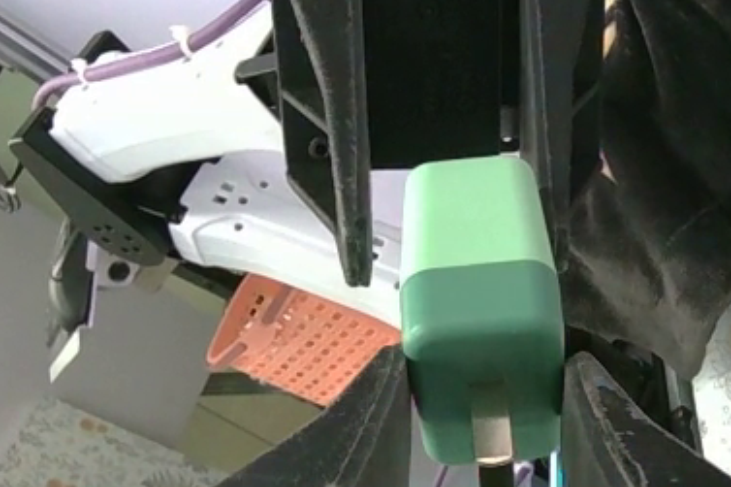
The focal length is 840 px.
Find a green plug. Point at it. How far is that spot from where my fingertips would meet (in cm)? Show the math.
Where the fingertips would meet: pixel (488, 365), depth: about 14.9 cm
Green plug: pixel (481, 311), depth: about 13.4 cm
Forward = object depth - fingertip depth = 13.4 - 14.9 = -1.5 cm
Right of the fingertips: about -0.1 cm
Down from the fingertips: about -1.0 cm
Straight-line distance = sqrt(forward^2 + right^2 + down^2) = sqrt((-1.5)^2 + (-0.1)^2 + (-1.0)^2) = 1.8 cm
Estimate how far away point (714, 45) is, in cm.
43.7
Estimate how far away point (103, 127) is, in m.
0.452
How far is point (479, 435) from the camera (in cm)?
14.1
